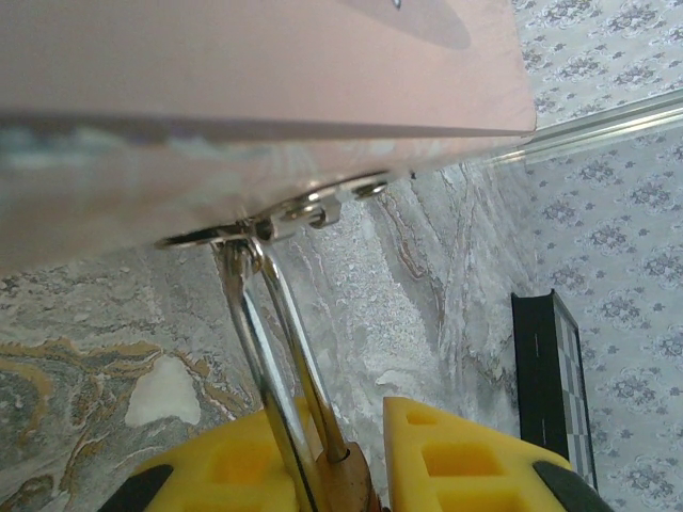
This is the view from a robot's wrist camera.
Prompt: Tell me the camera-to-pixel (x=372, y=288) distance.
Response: 206 mm

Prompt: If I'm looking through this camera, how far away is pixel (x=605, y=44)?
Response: 552 mm

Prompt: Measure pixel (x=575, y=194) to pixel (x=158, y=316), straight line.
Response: 745 mm

